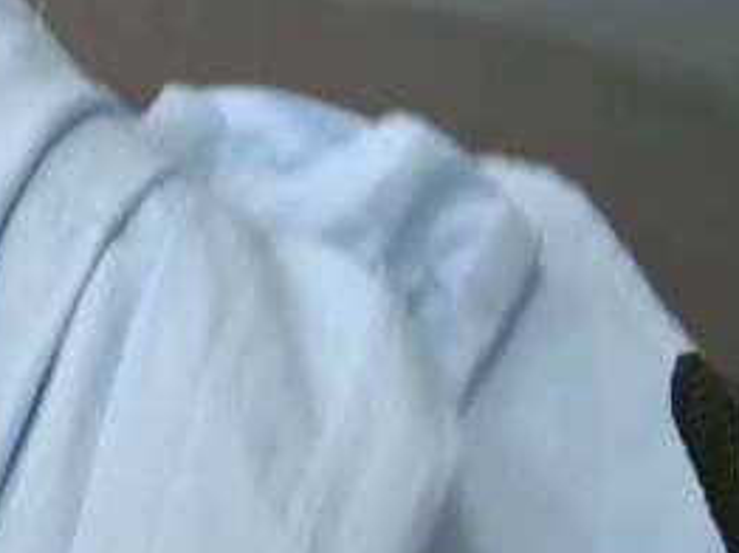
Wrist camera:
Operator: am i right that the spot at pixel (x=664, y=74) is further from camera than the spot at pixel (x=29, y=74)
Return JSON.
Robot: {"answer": true}
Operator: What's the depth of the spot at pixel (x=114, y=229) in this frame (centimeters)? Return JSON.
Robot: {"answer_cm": 23.8}
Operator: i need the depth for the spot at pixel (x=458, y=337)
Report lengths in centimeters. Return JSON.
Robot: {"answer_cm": 26.9}
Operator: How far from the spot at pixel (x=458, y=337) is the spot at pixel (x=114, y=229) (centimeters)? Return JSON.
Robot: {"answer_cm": 10.0}
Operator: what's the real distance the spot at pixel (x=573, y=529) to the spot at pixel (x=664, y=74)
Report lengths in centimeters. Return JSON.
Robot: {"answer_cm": 27.9}
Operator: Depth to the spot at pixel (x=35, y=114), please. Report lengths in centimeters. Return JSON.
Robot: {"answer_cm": 25.5}
